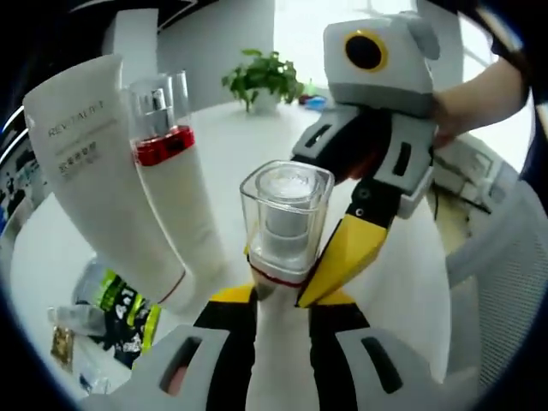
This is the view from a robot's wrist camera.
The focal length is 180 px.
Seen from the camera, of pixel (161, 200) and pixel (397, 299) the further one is pixel (397, 299).
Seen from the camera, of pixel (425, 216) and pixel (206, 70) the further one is pixel (206, 70).
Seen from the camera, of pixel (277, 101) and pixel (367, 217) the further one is pixel (277, 101).
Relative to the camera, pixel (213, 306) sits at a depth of 83 mm.
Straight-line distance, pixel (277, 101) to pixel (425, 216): 791 mm.
